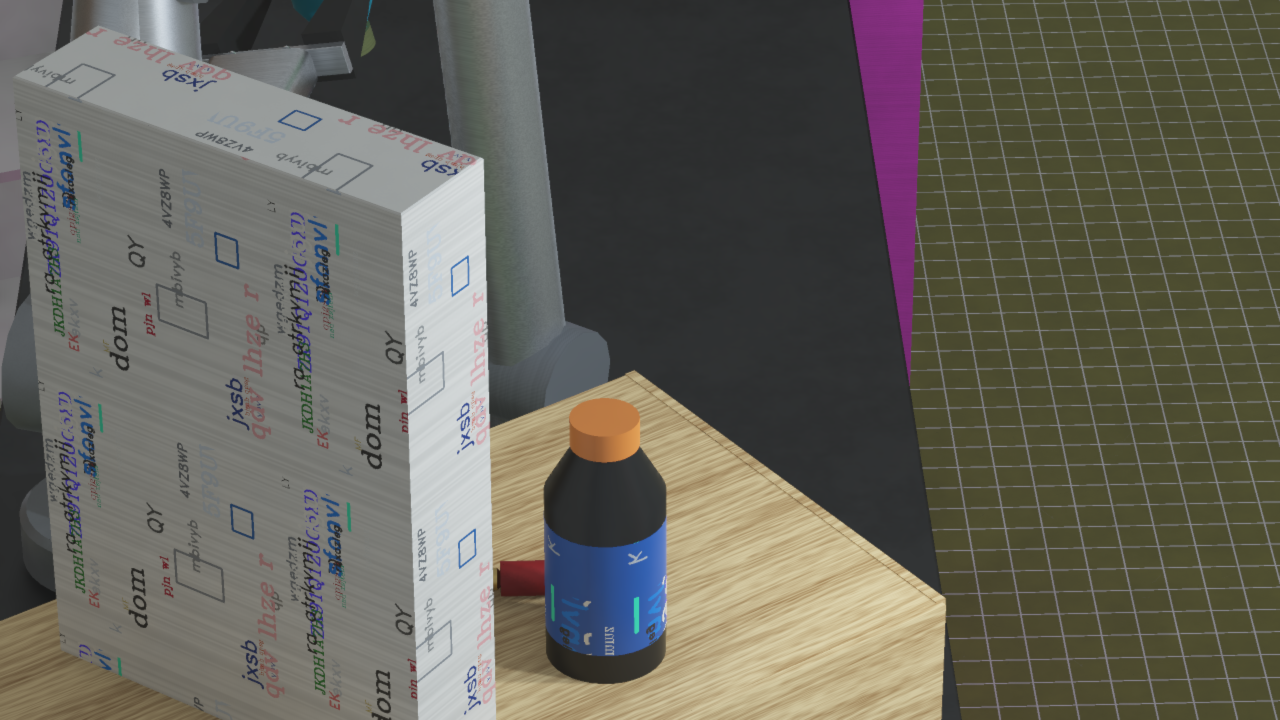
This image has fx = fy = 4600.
the surface at (x=1138, y=274) depth estimate (meters): 4.37
distance from camera to the bottle @ (x=605, y=550) (meters): 1.95
closer to viewer the box @ (x=259, y=390) vs the surface at (x=531, y=385): box @ (x=259, y=390)
the surface at (x=630, y=161) observed depth (meters): 2.97
the surface at (x=293, y=431) distance to camera (meters): 1.86
